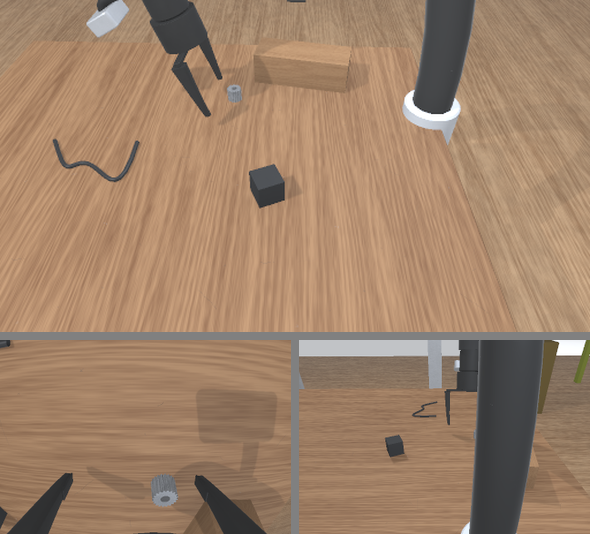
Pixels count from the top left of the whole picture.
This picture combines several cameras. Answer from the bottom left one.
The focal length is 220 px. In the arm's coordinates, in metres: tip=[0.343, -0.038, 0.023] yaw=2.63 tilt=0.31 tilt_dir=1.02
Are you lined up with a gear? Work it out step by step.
Gear: at (163, 489)
Going straight down, the gripper lands at: (134, 460)
Gap right in the image ~ 0.026 m
Gap up in the image ~ -0.015 m
Image right, in the arm's axes = (cos(yaw), sin(yaw)) = (cos(2.63), sin(2.63)) = (-0.872, 0.490)
Image up, in the arm's axes = (-sin(yaw), cos(yaw)) = (-0.490, -0.872)
Move = gap right * image right + gap up * image up = 0.026 * (-0.872, 0.490) + (-0.015) * (-0.490, -0.872) = (-0.015, 0.026) m
Goal = tip + move = (0.343, -0.038) + (-0.015, 0.026) = (0.328, -0.012) m
Length of the move = sqrt((-0.015)**2 + 0.026**2) = 0.030 m
Lined up (within 0.02 m)? 0.030 >= 0.02, so no
